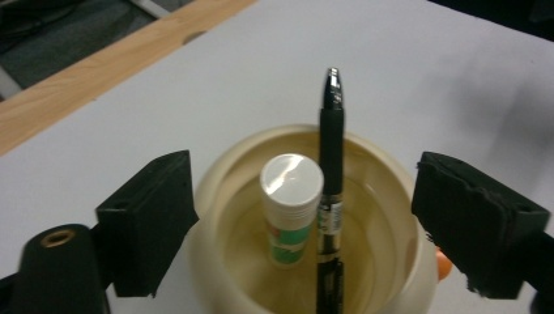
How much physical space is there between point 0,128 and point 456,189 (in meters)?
0.383

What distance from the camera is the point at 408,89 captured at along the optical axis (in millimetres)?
297

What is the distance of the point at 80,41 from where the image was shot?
1.380 metres

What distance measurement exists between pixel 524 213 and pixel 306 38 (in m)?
0.325

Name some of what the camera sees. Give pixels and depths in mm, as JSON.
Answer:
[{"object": "black pen", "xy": [331, 170], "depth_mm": 124}, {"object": "green label", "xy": [293, 236], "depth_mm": 132}]

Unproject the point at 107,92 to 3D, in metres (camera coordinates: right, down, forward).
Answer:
(-0.170, -0.066, 0.284)

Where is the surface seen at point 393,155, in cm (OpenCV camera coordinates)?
(10.3, -0.2, 24.9)

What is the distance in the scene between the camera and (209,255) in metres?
0.100

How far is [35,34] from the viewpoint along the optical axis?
4.575 ft

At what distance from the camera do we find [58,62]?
1288mm

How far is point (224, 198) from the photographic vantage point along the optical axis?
11.8cm

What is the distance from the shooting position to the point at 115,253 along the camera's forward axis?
2.60 inches

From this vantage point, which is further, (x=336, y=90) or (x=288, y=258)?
(x=288, y=258)

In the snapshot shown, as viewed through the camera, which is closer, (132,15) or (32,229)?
(32,229)

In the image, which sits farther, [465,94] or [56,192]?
[465,94]

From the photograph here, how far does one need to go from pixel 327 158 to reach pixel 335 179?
0.034 feet

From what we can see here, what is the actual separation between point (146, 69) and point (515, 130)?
375 millimetres

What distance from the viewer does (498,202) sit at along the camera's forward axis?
65 millimetres
